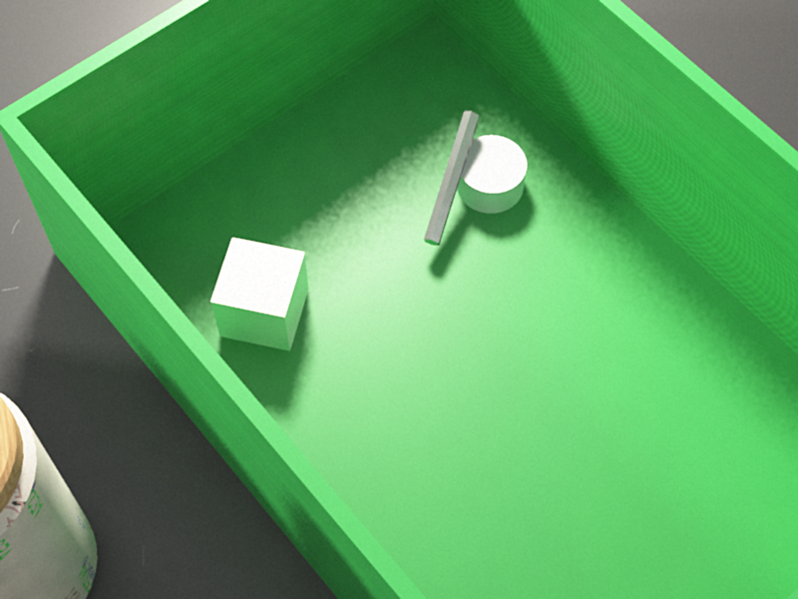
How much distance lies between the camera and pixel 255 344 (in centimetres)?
67.1

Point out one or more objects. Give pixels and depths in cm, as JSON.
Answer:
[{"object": "block", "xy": [260, 294], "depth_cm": 64.3}]

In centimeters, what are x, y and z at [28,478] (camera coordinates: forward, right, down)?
(50.7, -14.0, 6.8)

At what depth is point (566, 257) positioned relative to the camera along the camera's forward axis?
69.5 cm

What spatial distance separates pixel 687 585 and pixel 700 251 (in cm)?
17.3

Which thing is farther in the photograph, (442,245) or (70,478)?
(442,245)

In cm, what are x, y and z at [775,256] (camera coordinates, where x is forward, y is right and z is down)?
(63.3, 17.8, -2.1)

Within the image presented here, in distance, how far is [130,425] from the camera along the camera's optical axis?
65.3cm

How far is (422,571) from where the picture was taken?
615mm

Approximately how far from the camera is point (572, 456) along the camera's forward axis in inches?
25.29

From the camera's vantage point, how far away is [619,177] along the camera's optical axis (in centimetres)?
70.7

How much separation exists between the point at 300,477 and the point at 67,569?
12.8 centimetres

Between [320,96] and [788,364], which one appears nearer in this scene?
[788,364]

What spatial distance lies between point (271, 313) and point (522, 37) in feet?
0.663

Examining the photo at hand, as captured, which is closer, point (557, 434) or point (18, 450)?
point (18, 450)

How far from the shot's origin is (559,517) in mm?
628

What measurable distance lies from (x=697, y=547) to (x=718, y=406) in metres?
0.073

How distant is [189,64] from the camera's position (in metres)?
0.650
